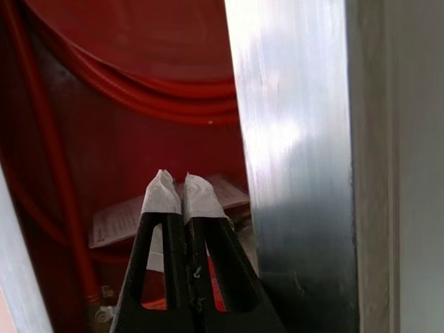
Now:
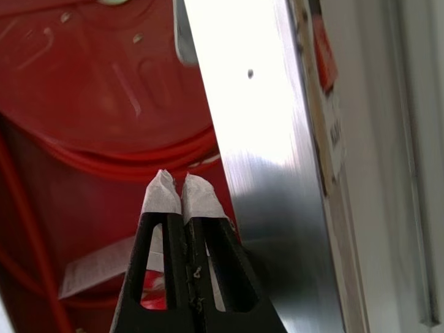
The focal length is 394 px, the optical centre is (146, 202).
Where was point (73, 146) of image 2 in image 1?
[124, 64]
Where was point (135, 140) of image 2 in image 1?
[197, 65]
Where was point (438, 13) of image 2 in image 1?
out of view
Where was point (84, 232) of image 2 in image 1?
[115, 178]
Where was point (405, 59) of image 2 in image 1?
out of view
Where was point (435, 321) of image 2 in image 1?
out of view
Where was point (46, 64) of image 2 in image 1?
out of view
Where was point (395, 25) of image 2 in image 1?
out of view
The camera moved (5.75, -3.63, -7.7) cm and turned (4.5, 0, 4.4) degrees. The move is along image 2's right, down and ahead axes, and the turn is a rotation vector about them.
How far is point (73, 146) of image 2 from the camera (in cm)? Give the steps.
Same point in image 1: (124, 64)
Lens distortion: small
Without the rotation = (124, 64) rotated by (-4.5, 0, -4.4) degrees = (115, 100)
Parallax in y = 100 - 146 = -46 px
Pixels from centre = 100 - 202 = -102 px
Depth = (focal length * move down - pixels from centre * move ahead) / parallax = (394 * (-3.63) - (-102) * (-7.7)) / (-46) = (-1430.22 - 785.4) / (-46) = -2215.62 / (-46) = 48.2 cm
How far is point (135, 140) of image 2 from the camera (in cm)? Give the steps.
Same point in image 1: (197, 65)
Lens distortion: small
Without the rotation = (197, 65) rotated by (-4.5, 0, -4.4) degrees = (187, 95)
Parallax in x = 187 - 135 = 52 px
Pixels from centre = 187 - 146 = 41 px
Depth = (focal length * move right - pixels from centre * move ahead) / parallax = (394 * 5.75 - 41 * (-7.7)) / 52 = (2265.5 - (-315.7)) / 52 = 2581.2 / 52 = 49.6 cm
